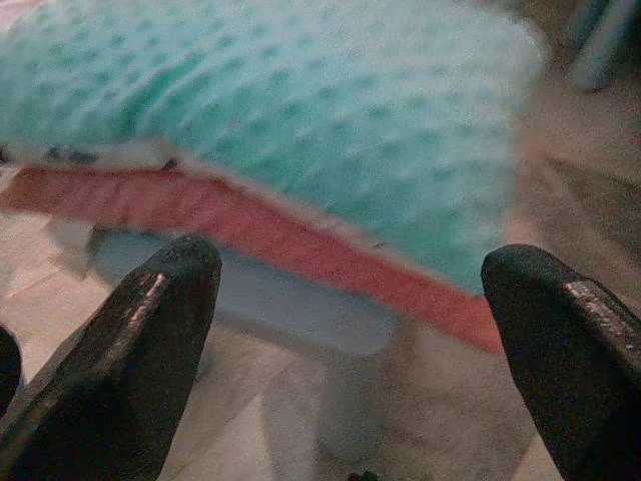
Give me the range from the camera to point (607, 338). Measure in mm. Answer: It's 62 mm away.
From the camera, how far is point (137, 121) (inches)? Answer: About 8.4 in.
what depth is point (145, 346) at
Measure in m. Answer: Around 0.064 m.
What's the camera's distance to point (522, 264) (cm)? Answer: It's 8.7 cm away.
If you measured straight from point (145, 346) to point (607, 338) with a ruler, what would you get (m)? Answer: That's roughly 0.071 m.
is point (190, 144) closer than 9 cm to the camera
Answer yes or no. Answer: no
